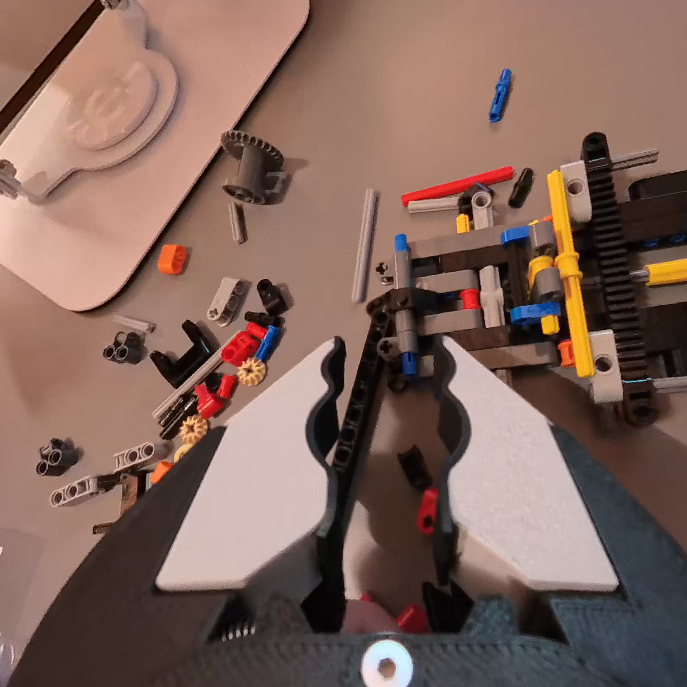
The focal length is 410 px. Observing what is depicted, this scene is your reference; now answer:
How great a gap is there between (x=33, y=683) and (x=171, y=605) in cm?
1.6

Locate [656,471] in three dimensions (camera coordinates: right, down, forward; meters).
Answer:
(0.101, 0.042, 0.118)

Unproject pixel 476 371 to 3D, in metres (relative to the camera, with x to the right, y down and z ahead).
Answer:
(0.037, 0.008, 0.109)

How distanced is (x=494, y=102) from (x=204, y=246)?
0.15 m

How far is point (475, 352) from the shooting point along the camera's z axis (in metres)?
0.14

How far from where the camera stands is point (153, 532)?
71mm

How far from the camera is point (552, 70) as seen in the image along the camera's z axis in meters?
0.19

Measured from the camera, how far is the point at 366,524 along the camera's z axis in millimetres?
146

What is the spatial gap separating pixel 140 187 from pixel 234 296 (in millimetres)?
103

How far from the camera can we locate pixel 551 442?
0.269 ft

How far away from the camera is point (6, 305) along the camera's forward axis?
10.36 inches

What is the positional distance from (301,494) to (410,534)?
0.08 m

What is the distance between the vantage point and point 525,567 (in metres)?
0.06

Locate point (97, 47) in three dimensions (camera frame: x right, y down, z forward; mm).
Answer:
(-159, -192, 315)

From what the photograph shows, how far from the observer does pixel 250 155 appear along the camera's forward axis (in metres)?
0.20

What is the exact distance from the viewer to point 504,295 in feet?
0.49

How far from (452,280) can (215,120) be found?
17.4 centimetres
